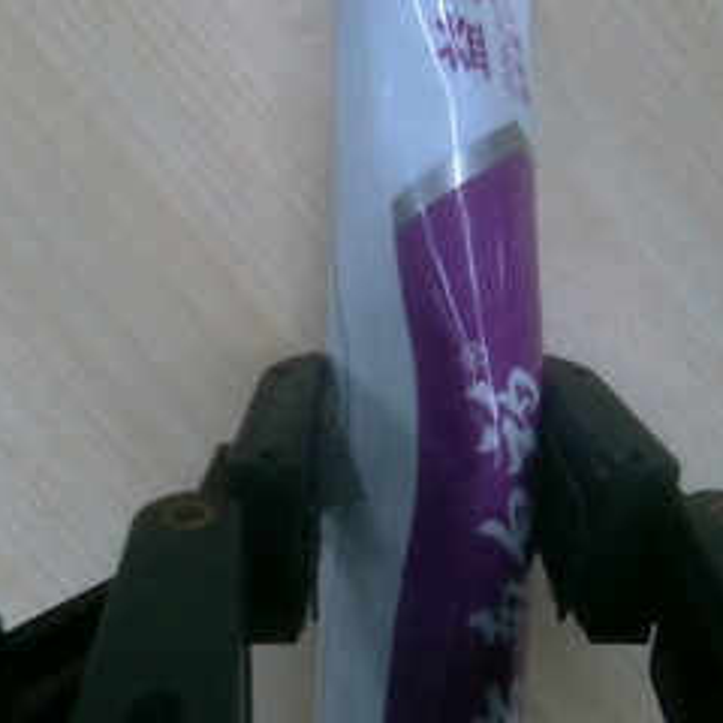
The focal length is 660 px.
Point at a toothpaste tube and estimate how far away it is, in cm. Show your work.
Location: (435, 344)
Endpoints: (333, 358), (538, 364)
Apparent span = √((538 - 333)² + (364 - 358)²) = 205 px
Physical span ≈ 2.7 cm
Depth = focal length × physical span / apparent span = 660 × 2.7 / 205 = 8.7 cm
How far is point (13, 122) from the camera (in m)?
0.119
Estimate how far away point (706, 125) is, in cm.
11.9
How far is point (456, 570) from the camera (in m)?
0.078
